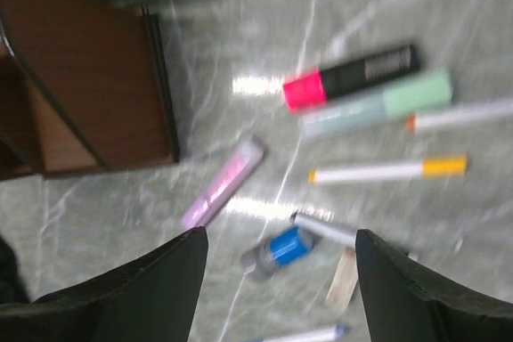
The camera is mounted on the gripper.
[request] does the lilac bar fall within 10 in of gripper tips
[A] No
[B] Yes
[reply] [B]
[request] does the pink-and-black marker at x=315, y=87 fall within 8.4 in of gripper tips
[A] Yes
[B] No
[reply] [A]
